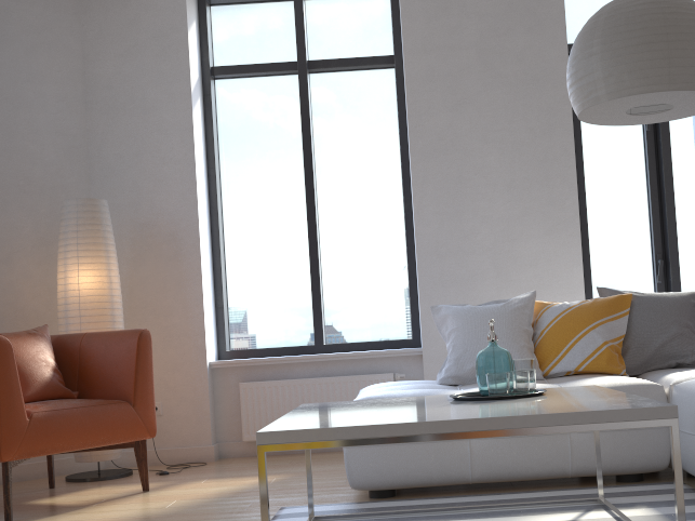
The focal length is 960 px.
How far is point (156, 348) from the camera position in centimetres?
584

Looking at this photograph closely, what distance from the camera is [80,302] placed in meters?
5.30

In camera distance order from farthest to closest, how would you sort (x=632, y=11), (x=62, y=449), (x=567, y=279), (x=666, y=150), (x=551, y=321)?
(x=666, y=150), (x=567, y=279), (x=551, y=321), (x=62, y=449), (x=632, y=11)

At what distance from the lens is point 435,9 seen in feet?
19.4

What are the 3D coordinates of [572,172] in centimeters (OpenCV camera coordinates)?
(136, -53, 577)

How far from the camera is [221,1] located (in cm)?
643

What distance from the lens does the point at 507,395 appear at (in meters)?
3.07

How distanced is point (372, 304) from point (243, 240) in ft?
3.08

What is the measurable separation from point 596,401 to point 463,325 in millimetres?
1932

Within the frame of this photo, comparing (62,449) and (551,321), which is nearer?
(62,449)

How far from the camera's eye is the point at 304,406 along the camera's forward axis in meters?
3.36

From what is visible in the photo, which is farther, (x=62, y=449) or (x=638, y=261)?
(x=638, y=261)

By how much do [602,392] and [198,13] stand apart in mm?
4258

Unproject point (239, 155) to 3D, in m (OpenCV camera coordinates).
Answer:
(-0.70, -0.69, 6.38)

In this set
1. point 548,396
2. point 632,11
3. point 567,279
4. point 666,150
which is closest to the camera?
point 548,396

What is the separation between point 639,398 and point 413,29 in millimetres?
3679

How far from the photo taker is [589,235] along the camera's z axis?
6.19 m

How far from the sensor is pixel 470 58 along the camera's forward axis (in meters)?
5.87

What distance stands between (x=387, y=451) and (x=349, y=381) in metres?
1.92

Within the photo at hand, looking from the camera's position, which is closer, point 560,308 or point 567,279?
point 560,308

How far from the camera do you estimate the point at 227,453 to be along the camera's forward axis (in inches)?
232

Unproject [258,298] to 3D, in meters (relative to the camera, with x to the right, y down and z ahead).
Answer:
(-0.58, 0.25, 6.30)

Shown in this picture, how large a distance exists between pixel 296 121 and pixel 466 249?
1.47m
